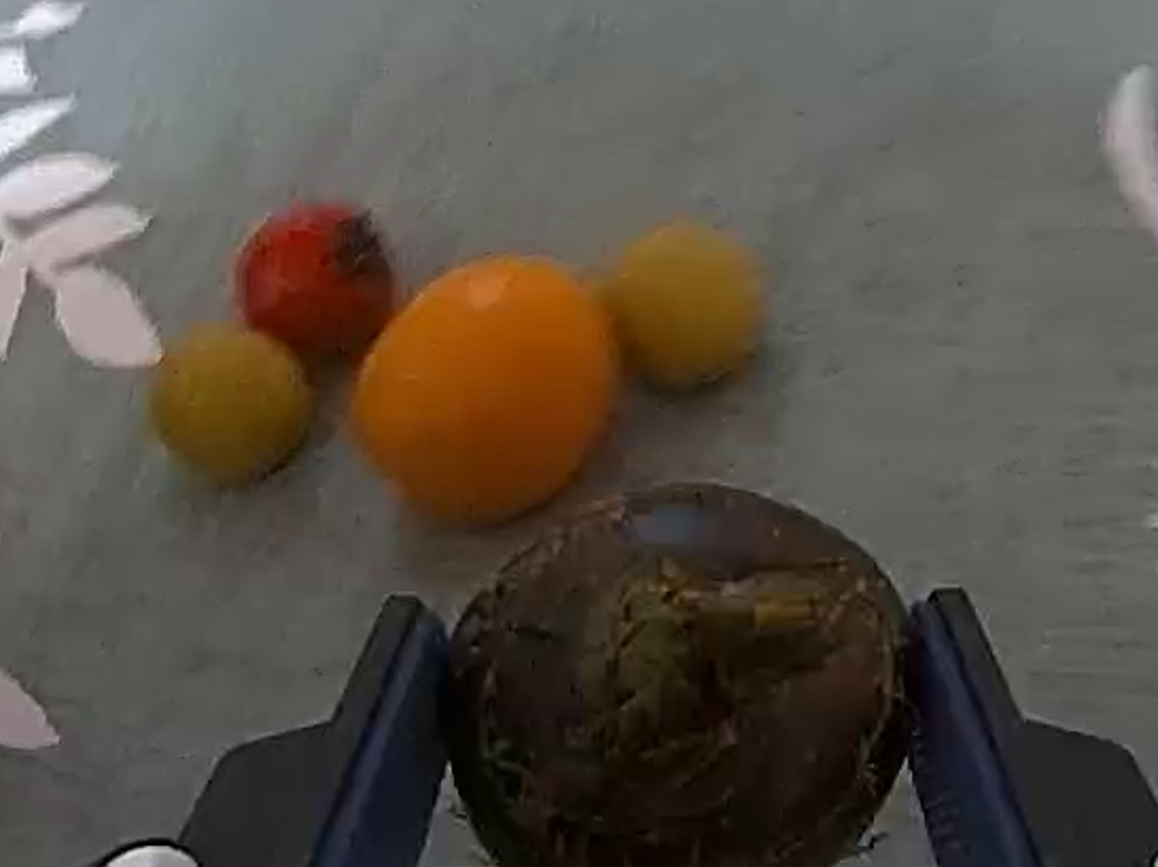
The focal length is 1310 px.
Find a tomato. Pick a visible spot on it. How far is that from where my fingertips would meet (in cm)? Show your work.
Where the fingertips would meet: at (686, 655), depth ≈ 12.9 cm
Tomato: at (317, 268), depth ≈ 21.7 cm
Forward = object depth − fingertip depth = 21.7 − 12.9 = 8.8 cm
Right of the fingertips ≈ -6.2 cm
Down from the fingertips ≈ -4.1 cm
Distance = √(forward² + right² + down²) = √(8.8² + (-6.2)² + (-4.1)²) = 11.5 cm
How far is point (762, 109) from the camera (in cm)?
25.4
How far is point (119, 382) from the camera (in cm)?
23.3
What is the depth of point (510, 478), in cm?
18.8
